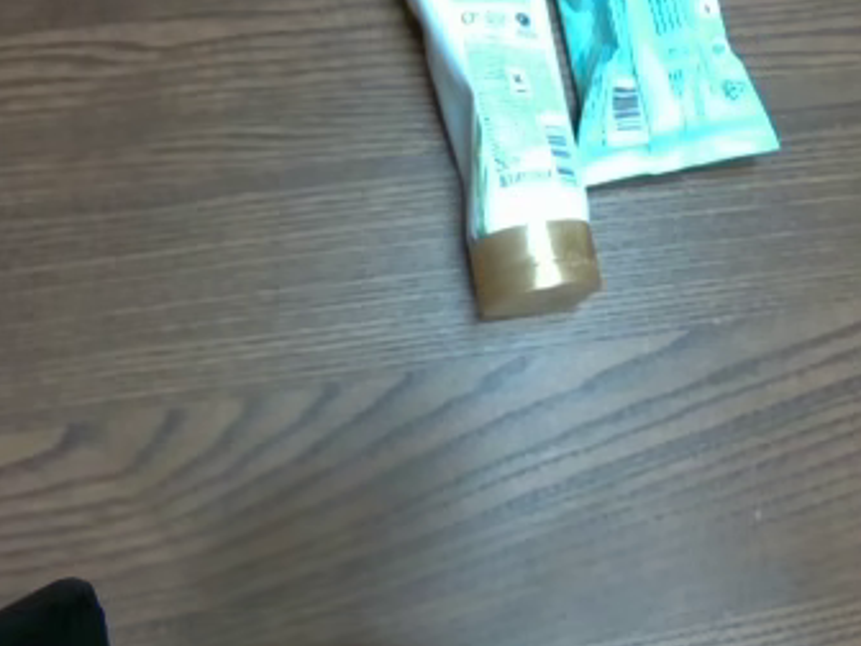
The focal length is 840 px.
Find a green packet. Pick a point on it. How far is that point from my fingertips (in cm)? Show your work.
Where the fingertips would meet: pixel (520, 627), depth ≈ 9.5 cm
Green packet: pixel (675, 116), depth ≈ 34.0 cm
Ahead = object depth − fingertip depth = 34.0 − 9.5 = 24.5 cm
Right of the fingertips ≈ 6.1 cm
Down from the fingertips ≈ -12.2 cm
Distance = √(ahead² + right² + down²) = √(24.5² + 6.1² + (-12.2)²) = 28.0 cm
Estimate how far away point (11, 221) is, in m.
0.331
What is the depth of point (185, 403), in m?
0.332
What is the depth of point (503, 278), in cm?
30.9
